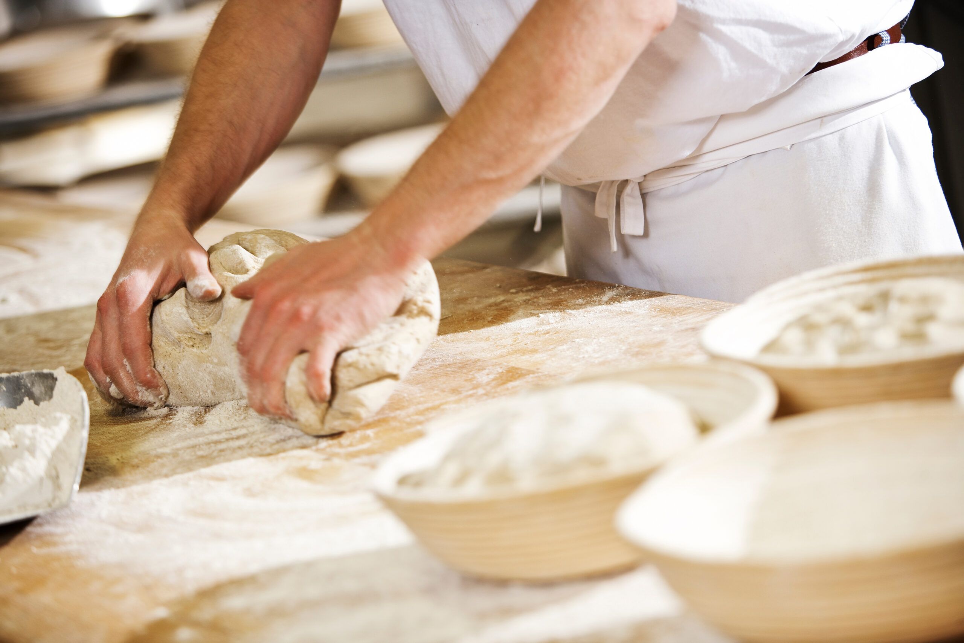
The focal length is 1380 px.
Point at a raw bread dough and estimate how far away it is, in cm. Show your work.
Position in the image: (558, 437)
Opposite edges: (399, 480), (691, 416)
Size in the image = √((691 - 399)² + (480 - 416)²) = 299 px
Physical size ≈ 18.6 cm
Distance from the camera = focal length · physical size / size in the image = 1380 · 18.6 / 299 = 85.8 cm
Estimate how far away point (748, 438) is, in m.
0.821
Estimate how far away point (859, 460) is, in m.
0.810
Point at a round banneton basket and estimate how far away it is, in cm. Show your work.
Position in the image: (565, 508)
Opposite edges: (429, 549), (773, 398)
Size in the image = √((773 - 429)² + (549 - 398)²) = 376 px
Physical size ≈ 23.1 cm
Distance from the camera = focal length · physical size / size in the image = 1380 · 23.1 / 376 = 84.8 cm
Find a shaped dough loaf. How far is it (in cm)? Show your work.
Position in the image: (223, 319)
Opposite edges: (150, 325), (419, 354)
Size in the image = √((419 - 150)² + (354 - 325)²) = 271 px
Physical size ≈ 24.7 cm
Distance from the camera = focal length · physical size / size in the image = 1380 · 24.7 / 271 = 125.8 cm
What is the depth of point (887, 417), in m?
0.808
